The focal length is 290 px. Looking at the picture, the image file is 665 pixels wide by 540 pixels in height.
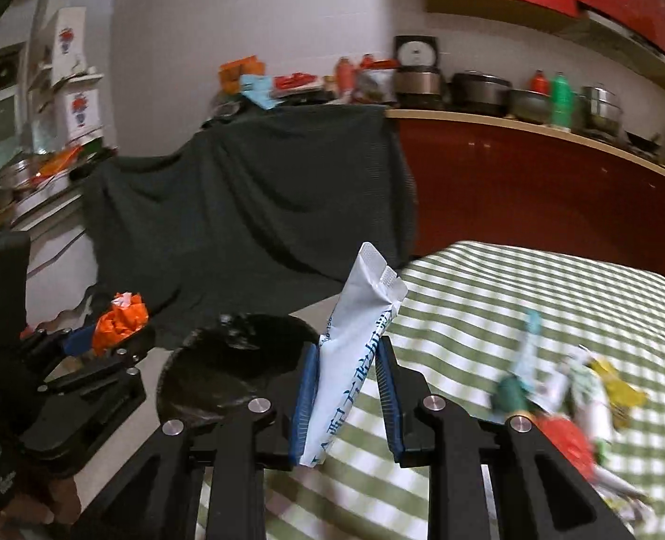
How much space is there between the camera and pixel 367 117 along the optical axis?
1109mm

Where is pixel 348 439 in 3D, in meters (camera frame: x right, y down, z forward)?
(0.010, 0.116, 0.174)

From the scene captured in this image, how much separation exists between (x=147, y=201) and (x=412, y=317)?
1.498 metres

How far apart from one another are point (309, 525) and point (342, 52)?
1950mm

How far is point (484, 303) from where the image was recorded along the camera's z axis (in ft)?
0.911

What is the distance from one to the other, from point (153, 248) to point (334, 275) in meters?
0.915

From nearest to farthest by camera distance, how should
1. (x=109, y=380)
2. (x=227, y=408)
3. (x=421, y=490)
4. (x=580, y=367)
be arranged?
(x=109, y=380), (x=421, y=490), (x=580, y=367), (x=227, y=408)

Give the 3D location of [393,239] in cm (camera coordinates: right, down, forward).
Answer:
(28.4, -14.5, 133.8)

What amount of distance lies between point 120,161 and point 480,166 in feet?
5.662

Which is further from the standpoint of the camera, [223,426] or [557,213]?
[557,213]

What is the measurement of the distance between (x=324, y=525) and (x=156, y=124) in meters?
2.700

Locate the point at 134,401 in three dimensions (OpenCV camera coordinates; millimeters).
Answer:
(-102, 66, 111)

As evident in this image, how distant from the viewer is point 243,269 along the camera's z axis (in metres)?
1.437

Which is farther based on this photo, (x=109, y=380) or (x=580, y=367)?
(x=580, y=367)

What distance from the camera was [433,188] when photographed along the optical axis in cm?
118.4

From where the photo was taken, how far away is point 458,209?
119.9 cm

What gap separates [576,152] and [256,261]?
1.666 m

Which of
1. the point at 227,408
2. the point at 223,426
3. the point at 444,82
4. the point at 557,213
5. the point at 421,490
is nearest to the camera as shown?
the point at 223,426

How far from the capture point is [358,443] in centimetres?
17.0

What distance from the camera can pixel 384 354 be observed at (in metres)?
0.104

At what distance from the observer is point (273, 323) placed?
0.392m

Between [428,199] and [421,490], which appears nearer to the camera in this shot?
[421,490]

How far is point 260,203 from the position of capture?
4.468 ft
